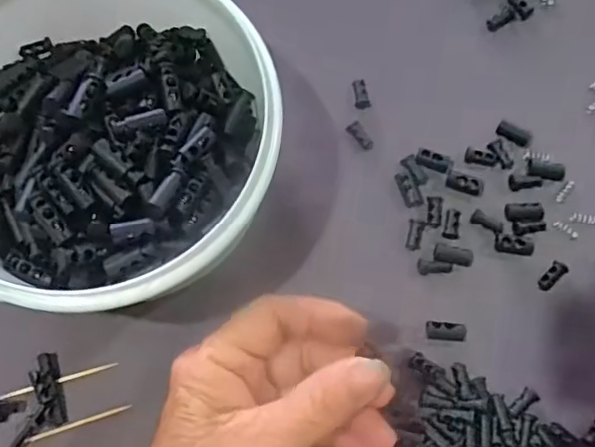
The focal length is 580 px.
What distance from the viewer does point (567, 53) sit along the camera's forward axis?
1.096ft

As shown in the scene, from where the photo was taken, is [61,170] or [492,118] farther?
[492,118]

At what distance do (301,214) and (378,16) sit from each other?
129mm

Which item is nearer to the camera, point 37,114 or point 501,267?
point 37,114

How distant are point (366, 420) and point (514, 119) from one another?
7.38 inches

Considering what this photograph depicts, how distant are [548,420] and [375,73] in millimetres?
205

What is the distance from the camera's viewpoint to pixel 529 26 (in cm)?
33.9

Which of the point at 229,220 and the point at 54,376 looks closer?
the point at 229,220

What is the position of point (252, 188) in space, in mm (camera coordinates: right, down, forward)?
(-19, -15, 243)

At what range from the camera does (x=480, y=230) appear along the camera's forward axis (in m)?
0.312

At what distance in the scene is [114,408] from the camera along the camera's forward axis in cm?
29.0

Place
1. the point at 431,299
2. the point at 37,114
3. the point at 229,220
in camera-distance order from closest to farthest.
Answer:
the point at 229,220 < the point at 37,114 < the point at 431,299

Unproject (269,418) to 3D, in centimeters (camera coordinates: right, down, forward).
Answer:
(-1.1, 7.3, 21.7)

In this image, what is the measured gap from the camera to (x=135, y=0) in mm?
295

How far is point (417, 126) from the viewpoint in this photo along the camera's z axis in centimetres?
32.6

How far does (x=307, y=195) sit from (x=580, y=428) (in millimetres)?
179

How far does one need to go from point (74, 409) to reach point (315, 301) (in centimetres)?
14.0

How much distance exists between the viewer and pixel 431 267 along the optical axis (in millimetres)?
304

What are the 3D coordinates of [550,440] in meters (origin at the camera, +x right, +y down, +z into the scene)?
(0.123, 0.105, 0.282)

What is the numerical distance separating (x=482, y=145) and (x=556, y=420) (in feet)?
0.482

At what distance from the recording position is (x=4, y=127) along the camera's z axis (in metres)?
0.278

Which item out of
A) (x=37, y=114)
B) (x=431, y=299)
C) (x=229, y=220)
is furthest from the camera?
(x=431, y=299)

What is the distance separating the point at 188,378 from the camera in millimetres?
226
